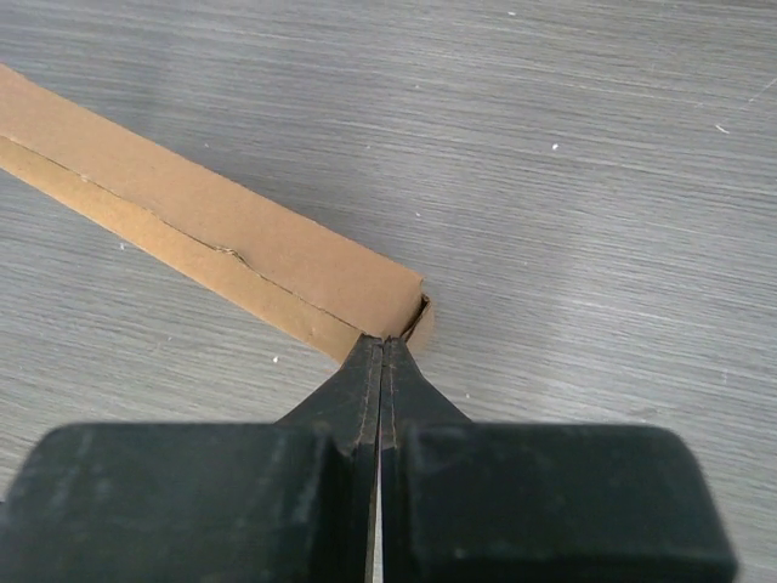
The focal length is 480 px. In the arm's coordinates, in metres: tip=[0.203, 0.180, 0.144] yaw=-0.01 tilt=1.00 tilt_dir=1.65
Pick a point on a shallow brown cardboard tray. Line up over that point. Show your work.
Shallow brown cardboard tray: at (322, 288)
Where the gripper would land: (414, 347)
Gap right in the image ~ -0.016 m
Gap up in the image ~ 0.018 m
Image right, in the arm's axes = (cos(yaw), sin(yaw)) = (cos(-0.01), sin(-0.01)) = (1.000, -0.010)
Image up, in the arm's axes = (-sin(yaw), cos(yaw)) = (0.010, 1.000)
Move = gap right * image right + gap up * image up = -0.016 * (1.000, -0.010) + 0.018 * (0.010, 1.000) = (-0.016, 0.018) m
Goal = tip + move = (0.203, 0.180) + (-0.016, 0.018) = (0.187, 0.198) m
Length of the move = sqrt((-0.016)**2 + 0.018**2) = 0.024 m
Already lined up (within 0.02 m)? 0.024 >= 0.02, so no
